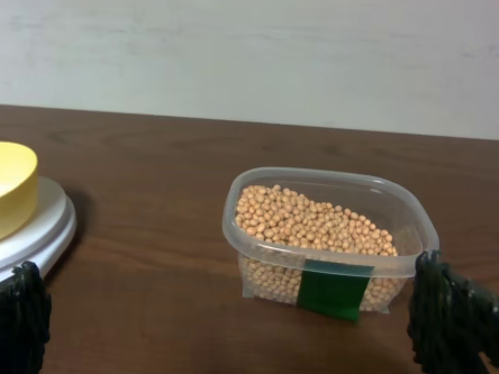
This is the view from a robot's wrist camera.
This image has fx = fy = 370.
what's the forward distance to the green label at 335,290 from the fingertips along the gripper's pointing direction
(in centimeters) 13.2
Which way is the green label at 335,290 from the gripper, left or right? right
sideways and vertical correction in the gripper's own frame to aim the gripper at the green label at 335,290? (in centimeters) right: 8.1 and down: 11.7
